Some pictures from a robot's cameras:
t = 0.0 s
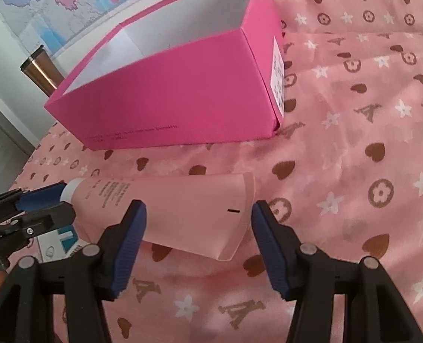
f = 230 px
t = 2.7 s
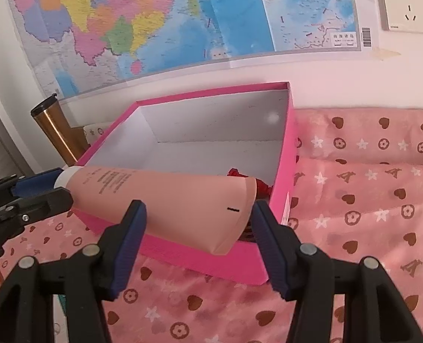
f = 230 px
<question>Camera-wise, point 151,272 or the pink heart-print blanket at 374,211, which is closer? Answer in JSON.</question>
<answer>{"result": "pink heart-print blanket at 374,211"}</answer>
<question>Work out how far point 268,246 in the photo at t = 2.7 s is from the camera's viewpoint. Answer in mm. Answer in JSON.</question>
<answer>{"result_mm": 90}</answer>
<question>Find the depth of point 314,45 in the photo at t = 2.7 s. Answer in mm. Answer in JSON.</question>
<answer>{"result_mm": 264}</answer>
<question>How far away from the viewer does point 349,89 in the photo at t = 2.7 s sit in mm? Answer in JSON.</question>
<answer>{"result_mm": 285}</answer>
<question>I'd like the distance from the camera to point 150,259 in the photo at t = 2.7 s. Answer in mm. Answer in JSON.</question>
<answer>{"result_mm": 280}</answer>
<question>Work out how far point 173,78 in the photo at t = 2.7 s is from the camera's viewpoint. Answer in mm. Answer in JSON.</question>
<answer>{"result_mm": 397}</answer>
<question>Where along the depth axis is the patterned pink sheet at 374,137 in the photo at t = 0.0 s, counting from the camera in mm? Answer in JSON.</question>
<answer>{"result_mm": 148}</answer>
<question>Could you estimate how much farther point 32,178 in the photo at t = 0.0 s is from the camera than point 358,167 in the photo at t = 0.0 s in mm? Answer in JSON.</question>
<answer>{"result_mm": 227}</answer>
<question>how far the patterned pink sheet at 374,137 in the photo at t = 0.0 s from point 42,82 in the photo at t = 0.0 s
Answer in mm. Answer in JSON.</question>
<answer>{"result_mm": 652}</answer>
